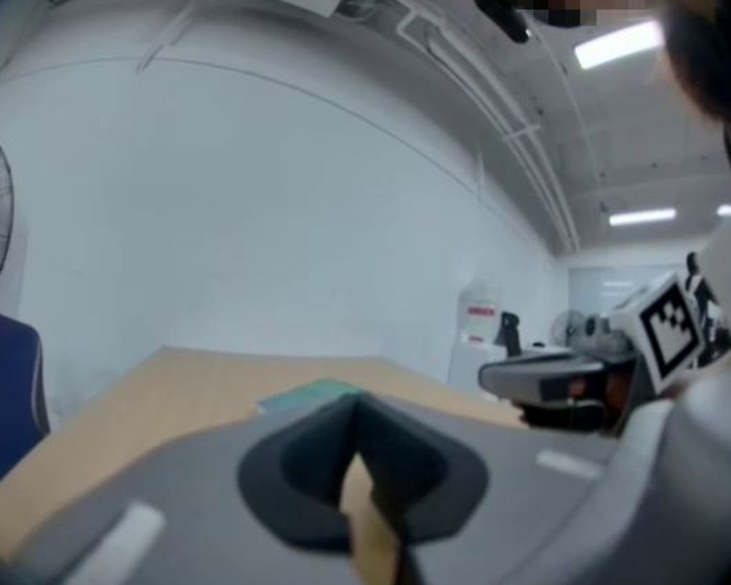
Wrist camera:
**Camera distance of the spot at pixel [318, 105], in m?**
0.86 metres.

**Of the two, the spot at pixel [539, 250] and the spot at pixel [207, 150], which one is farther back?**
The spot at pixel [539, 250].

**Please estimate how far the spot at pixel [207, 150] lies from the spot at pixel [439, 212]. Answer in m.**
1.35 metres.

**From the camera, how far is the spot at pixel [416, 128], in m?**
1.27 metres.

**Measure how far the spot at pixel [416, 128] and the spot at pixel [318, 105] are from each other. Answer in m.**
0.77 metres.

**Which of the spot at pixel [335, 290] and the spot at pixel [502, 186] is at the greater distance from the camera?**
The spot at pixel [502, 186].

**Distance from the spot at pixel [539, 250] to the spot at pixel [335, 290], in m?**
3.45 metres.

